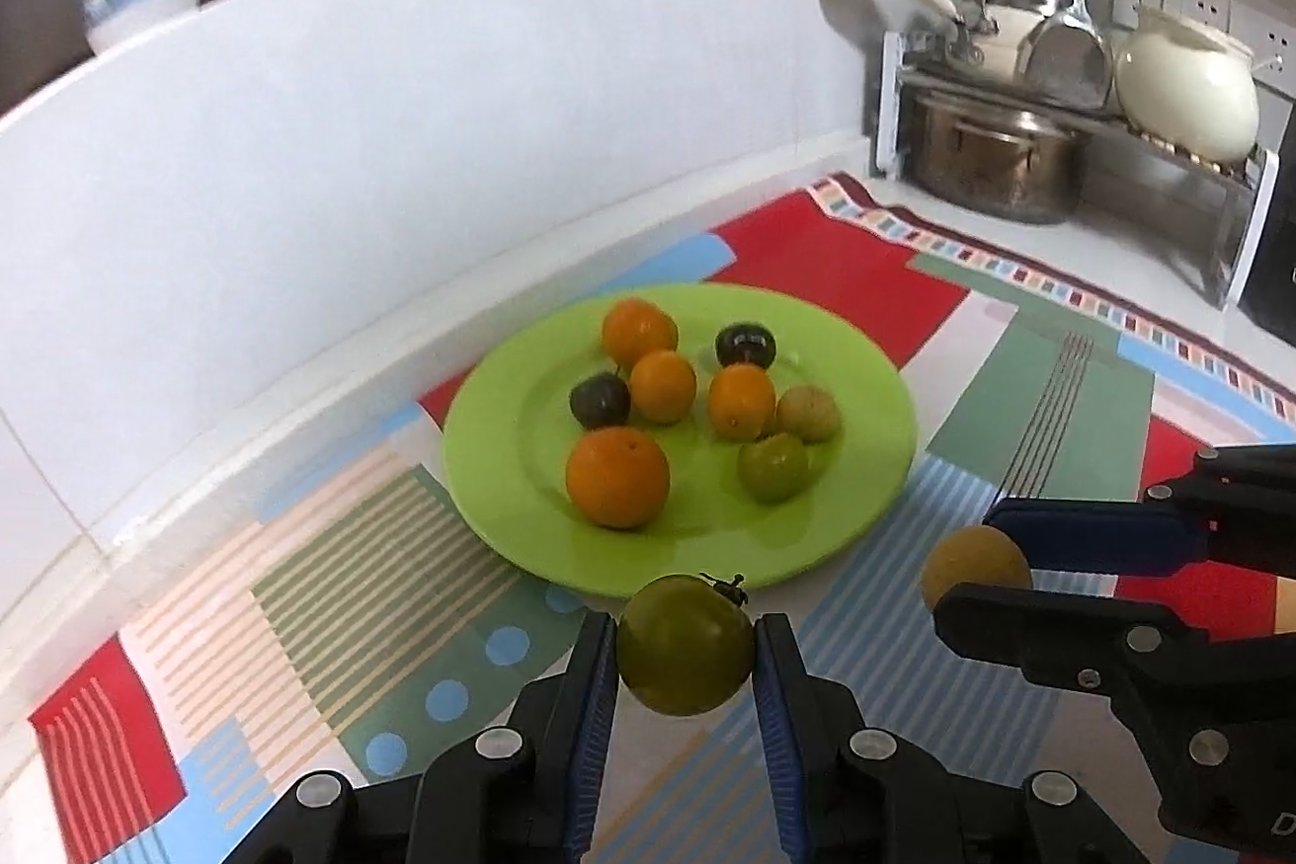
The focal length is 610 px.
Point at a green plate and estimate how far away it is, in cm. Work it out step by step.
Position in the image: (513, 432)
Opposite edges: (444, 457), (914, 419)
Apparent size = √((914 - 444)² + (457 - 419)²) = 472 px
Real size ≈ 21.3 cm
Distance = focal length × real size / apparent size = 610 × 21.3 / 472 = 27.5 cm
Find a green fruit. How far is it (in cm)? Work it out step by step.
Position in the image: (683, 637)
Opposite edges: (685, 575), (685, 715)
Apparent size = 715 - 575 = 140 px
Real size ≈ 2.8 cm
Distance = focal length × real size / apparent size = 610 × 2.8 / 140 = 12.2 cm
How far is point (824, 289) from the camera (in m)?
0.386
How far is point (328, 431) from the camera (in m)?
0.265
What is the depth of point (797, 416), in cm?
26.2
